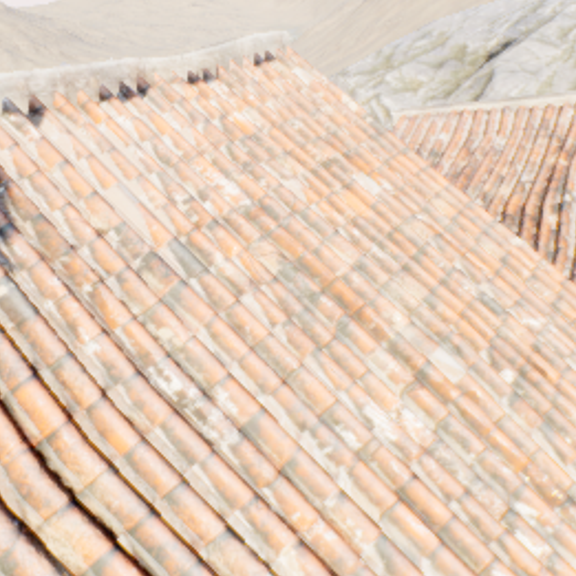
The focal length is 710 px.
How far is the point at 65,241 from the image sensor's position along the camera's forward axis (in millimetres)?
3059

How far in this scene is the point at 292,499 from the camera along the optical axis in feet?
9.54

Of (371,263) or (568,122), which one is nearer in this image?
(371,263)

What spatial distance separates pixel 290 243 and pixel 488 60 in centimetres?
1755

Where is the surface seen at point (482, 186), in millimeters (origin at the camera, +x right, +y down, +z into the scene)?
(2348, -1320, 9333)

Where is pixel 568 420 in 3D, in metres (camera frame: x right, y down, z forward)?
(1.51, 0.71, 4.38)

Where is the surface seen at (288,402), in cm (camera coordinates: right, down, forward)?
(-2, 49, 323)

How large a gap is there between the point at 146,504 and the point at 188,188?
1.96m

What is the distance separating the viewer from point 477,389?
4150 mm

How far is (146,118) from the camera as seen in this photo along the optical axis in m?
4.14

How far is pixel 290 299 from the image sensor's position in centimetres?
373

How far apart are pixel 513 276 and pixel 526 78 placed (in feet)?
48.4

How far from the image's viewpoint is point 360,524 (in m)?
3.04

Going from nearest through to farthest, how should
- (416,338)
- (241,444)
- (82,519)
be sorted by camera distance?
(82,519), (241,444), (416,338)

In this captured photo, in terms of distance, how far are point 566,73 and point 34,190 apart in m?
18.1

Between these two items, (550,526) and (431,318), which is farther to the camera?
(431,318)

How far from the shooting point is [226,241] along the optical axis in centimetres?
377

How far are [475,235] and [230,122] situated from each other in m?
2.06

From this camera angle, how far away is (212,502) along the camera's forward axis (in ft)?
8.90

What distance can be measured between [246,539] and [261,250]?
1.65 m

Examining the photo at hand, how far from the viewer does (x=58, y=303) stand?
2.84 meters

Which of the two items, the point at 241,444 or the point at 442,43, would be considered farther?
the point at 442,43

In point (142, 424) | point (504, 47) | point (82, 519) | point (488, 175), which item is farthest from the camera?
point (504, 47)
